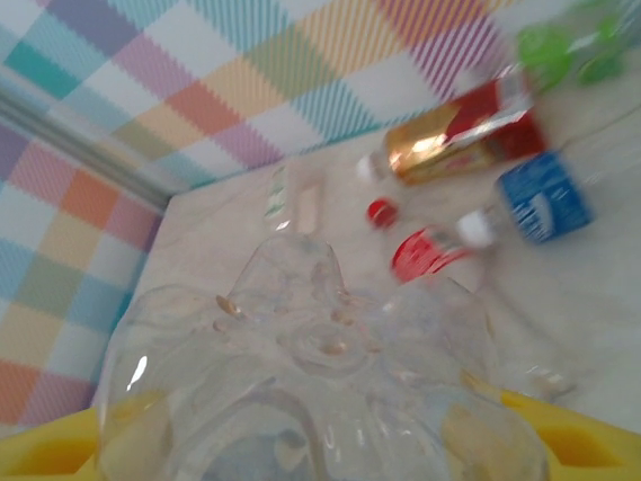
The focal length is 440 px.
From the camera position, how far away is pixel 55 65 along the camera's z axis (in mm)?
612

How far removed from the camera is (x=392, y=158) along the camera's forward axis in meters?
0.442

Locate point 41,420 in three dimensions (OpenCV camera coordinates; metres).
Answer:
(-0.455, 0.294, 0.694)

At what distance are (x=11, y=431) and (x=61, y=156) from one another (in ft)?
1.518

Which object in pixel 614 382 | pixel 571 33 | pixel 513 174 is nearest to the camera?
pixel 614 382

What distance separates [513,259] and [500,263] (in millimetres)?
10

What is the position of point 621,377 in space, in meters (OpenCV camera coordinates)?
(0.199, 0.091, 0.299)

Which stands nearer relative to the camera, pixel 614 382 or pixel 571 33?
pixel 614 382

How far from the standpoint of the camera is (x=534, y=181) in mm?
330

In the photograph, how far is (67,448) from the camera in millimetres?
68

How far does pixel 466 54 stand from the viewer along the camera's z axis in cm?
46.6

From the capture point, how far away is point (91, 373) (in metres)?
0.767

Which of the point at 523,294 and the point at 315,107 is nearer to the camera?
the point at 523,294

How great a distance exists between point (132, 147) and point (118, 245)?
0.638 feet

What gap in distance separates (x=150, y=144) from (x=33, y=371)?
420mm

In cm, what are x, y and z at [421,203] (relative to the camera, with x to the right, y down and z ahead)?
(10.6, -3.9, 46.9)

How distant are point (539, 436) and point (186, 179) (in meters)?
0.832

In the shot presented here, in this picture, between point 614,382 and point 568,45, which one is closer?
point 614,382

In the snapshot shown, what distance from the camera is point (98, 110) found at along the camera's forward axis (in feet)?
2.267

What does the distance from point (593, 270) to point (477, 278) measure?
0.083 m

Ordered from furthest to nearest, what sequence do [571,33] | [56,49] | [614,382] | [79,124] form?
[79,124] → [56,49] → [571,33] → [614,382]

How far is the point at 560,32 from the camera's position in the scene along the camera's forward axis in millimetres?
385

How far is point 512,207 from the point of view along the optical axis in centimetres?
33.9
